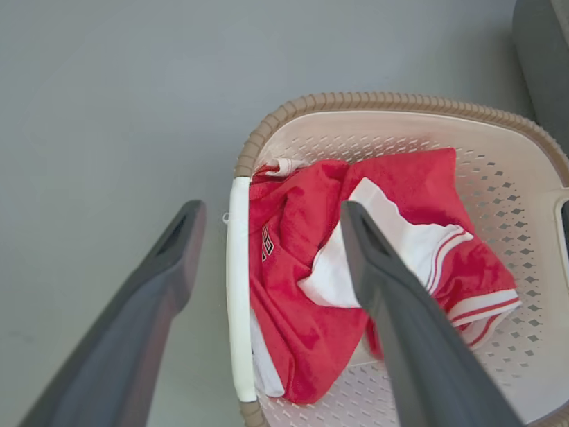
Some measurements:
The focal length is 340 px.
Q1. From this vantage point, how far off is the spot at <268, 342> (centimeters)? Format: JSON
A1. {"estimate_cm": 22.0}

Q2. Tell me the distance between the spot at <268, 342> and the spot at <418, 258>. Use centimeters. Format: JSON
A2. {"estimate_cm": 11.6}

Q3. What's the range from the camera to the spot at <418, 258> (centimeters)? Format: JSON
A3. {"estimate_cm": 24.1}

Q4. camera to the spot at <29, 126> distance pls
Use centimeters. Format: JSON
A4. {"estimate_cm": 27.3}

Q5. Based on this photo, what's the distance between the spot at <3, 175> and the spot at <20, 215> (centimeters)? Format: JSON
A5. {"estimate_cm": 3.8}

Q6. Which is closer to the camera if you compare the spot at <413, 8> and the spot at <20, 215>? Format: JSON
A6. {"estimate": "spot at <20, 215>"}

